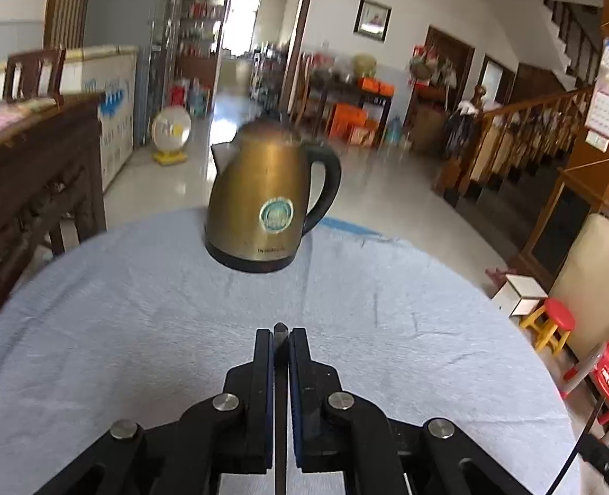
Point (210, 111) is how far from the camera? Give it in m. It's roughly 3.760 m from the lens.
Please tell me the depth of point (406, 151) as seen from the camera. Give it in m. Close to 4.431 m.
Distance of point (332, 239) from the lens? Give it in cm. About 62.7 cm.
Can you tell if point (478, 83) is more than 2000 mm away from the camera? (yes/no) Yes
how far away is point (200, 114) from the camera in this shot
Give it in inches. 140.0 in, roughly.
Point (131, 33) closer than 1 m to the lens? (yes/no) No
